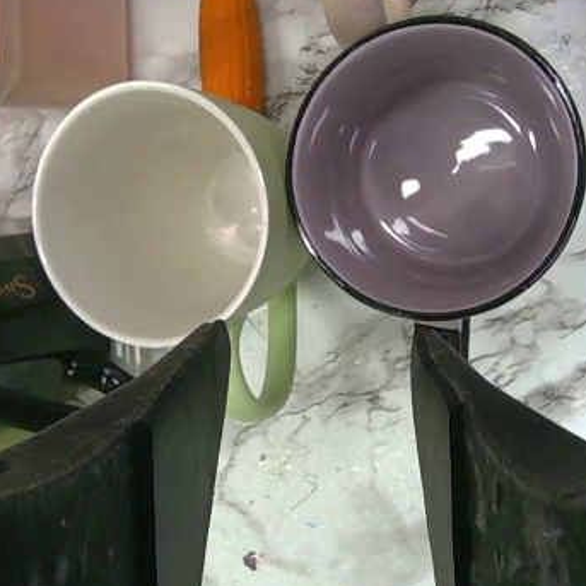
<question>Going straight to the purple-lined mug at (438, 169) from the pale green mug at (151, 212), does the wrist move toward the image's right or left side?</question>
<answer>Right.</answer>
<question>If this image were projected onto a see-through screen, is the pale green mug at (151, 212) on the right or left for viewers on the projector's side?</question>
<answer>Left.</answer>
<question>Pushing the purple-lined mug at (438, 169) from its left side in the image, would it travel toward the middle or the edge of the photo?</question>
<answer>The edge.</answer>
